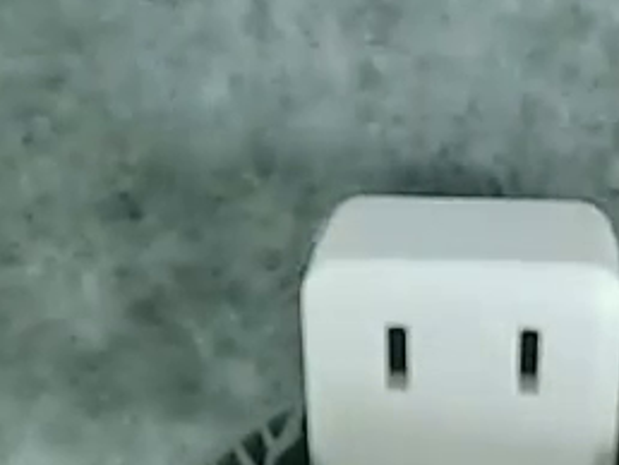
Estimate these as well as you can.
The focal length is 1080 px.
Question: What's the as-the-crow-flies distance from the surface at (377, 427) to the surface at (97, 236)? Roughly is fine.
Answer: 4 centimeters

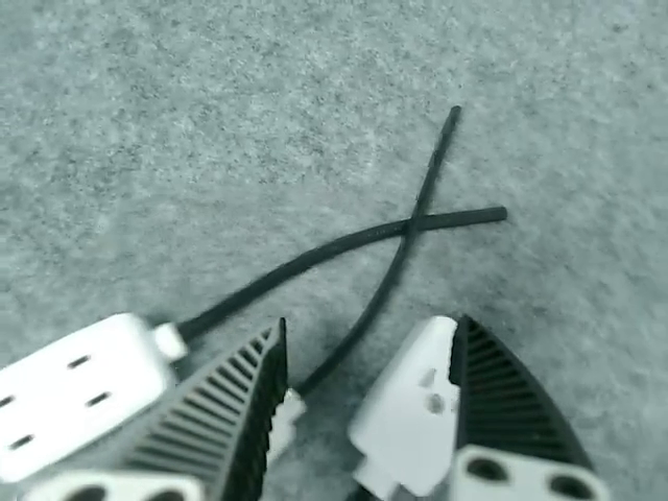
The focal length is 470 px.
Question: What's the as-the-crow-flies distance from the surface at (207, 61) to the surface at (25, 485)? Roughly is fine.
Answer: 15 centimeters

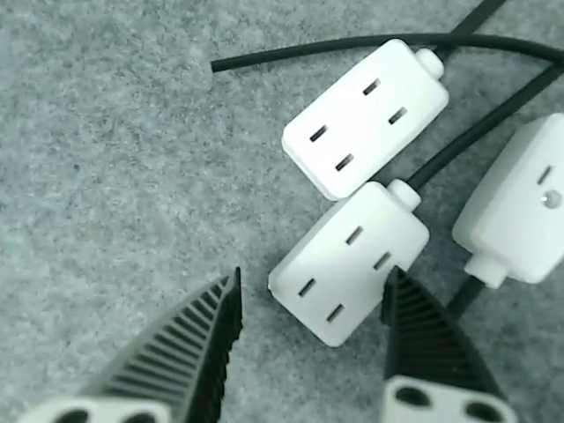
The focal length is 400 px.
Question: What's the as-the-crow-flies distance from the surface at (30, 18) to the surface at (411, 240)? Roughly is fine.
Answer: 14 centimeters

